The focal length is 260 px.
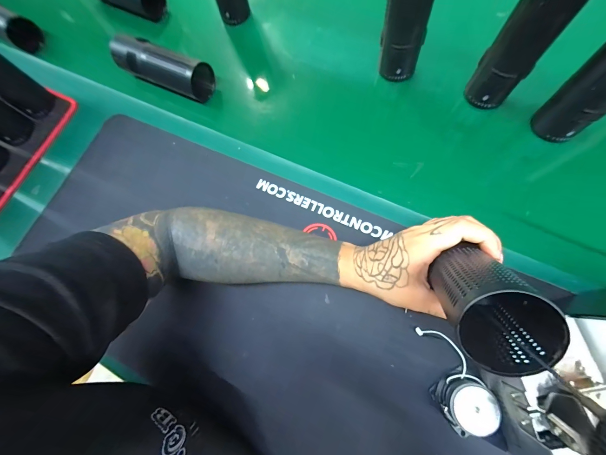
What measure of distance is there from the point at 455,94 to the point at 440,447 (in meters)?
0.479

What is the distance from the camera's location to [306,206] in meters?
0.356

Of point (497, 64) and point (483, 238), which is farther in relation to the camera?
point (497, 64)

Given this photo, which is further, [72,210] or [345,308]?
[72,210]

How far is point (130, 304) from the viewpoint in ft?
0.731

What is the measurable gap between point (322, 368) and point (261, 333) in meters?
0.083

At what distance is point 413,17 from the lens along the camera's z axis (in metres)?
0.333

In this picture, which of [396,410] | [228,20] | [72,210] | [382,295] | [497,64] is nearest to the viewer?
[382,295]

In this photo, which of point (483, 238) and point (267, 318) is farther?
point (267, 318)

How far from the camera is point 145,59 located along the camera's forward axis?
42.8cm

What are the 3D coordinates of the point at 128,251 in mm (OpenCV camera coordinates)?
(-160, 22, 240)

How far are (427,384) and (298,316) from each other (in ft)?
0.514

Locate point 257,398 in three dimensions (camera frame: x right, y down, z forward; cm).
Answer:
(-5.2, 19.4, 29.8)

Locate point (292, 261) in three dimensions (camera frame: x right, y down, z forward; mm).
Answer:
(-12, 36, 279)

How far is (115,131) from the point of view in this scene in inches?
17.36

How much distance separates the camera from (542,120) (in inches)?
13.28

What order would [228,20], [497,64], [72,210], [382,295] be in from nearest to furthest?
[382,295], [497,64], [72,210], [228,20]

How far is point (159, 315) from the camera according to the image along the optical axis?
0.341 metres

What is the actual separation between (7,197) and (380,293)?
0.682 meters

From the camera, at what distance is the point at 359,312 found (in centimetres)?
30.7

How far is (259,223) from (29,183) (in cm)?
49.5

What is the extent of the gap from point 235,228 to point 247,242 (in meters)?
0.020

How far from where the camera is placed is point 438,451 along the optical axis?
26.5cm
